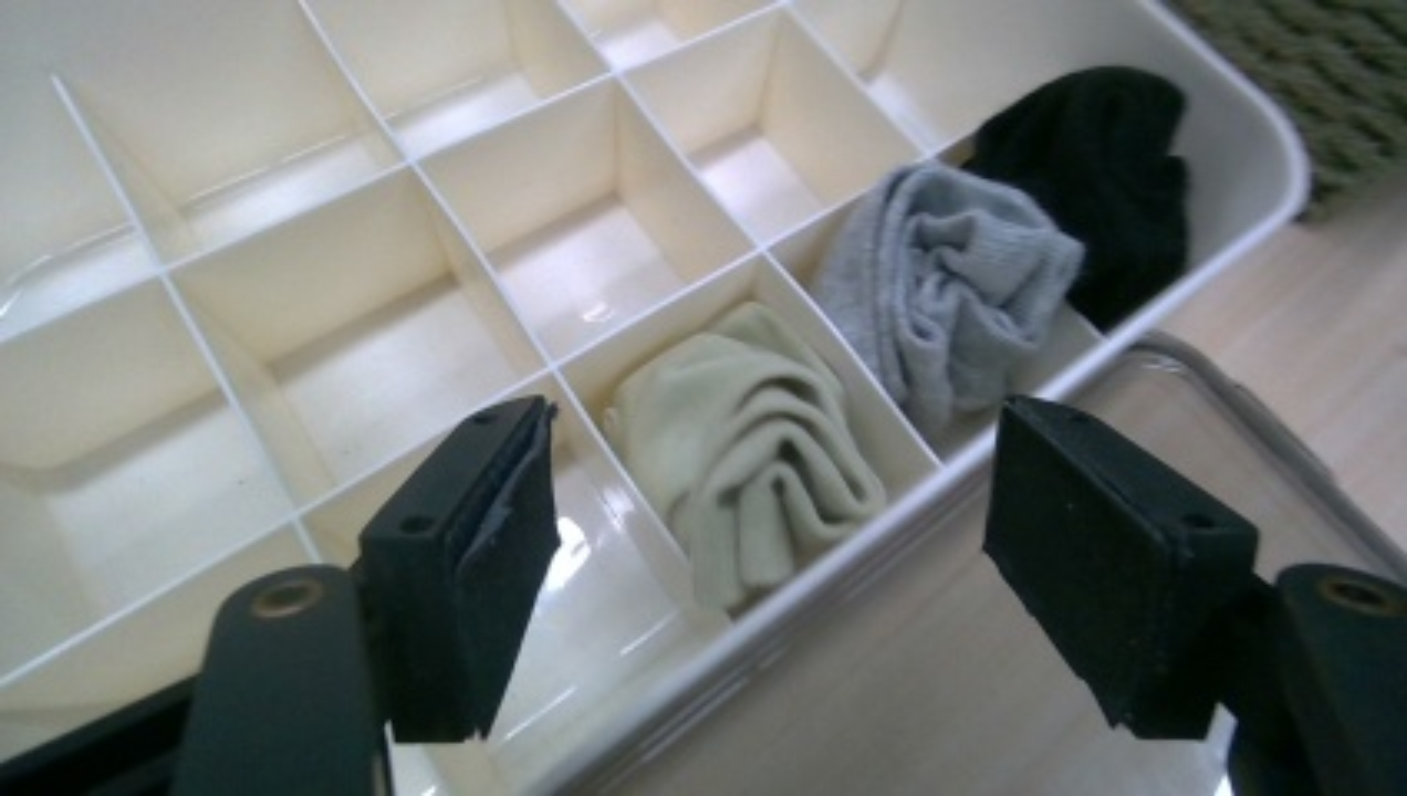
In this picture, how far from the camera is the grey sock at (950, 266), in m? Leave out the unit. 0.155
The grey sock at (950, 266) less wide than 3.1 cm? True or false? false
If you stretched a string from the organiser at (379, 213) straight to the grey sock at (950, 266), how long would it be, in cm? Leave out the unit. 13.4
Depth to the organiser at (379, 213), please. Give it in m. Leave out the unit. 0.174
